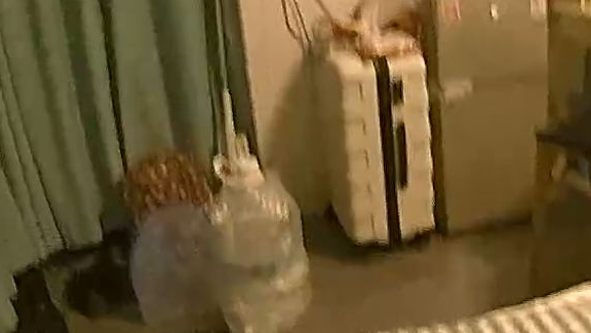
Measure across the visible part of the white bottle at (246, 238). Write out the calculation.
Real size ≈ 23.2 cm
Endpoints: (215, 242), (301, 233)
Apparent size = sqrt((301 - 215)^2 + (242 - 233)^2) = 86 px
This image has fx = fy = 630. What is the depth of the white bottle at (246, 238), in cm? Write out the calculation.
Distance from the camera = focal length * real size / apparent size = 630 * 23.2 / 86 = 170.0 cm
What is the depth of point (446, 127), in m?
1.96
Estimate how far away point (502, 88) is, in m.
1.99
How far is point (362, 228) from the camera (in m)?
1.99
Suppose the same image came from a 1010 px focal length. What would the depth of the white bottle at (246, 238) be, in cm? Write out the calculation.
Distance from the camera = focal length * real size / apparent size = 1010 * 23.2 / 86 = 272.5 cm
